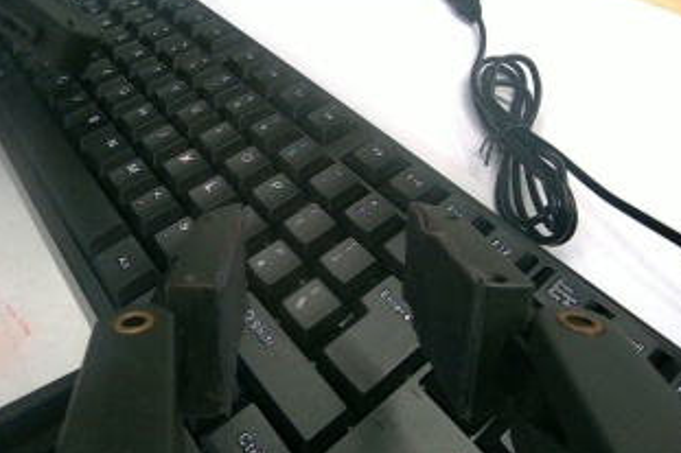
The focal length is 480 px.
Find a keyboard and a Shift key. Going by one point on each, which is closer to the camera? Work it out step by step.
Keyboard: at (193, 128), depth ~ 19.8 cm
Shift key: at (303, 408), depth ~ 12.6 cm
Comparison: 12.6 < 19.8
Closer: Shift key
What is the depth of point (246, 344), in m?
0.137
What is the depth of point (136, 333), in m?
0.067
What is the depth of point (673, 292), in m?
0.170
